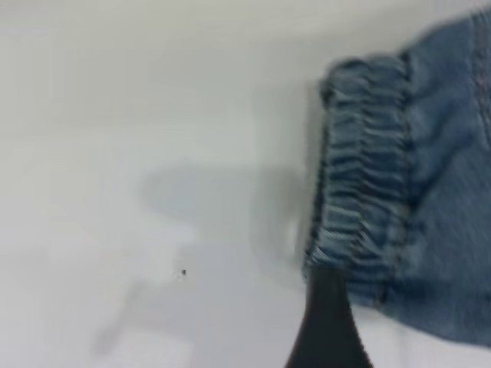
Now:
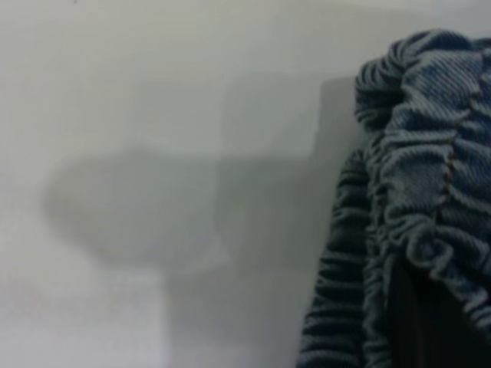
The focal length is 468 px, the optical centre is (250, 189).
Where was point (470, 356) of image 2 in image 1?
on the gripper
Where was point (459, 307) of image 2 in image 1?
on the gripper
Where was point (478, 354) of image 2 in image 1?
on the gripper
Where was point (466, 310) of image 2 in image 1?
on the gripper
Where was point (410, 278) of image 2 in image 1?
on the gripper
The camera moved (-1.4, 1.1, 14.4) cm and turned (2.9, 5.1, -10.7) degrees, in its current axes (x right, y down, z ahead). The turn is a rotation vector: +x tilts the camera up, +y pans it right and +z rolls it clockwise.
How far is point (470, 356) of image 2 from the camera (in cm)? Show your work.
Same point in image 1: it moves with the camera, so can't triangulate
Depth by eye ≈ 8.5 cm
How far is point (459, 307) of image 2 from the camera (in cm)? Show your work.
Same point in image 1: it moves with the camera, so can't triangulate
Depth by eye ≈ 10.3 cm
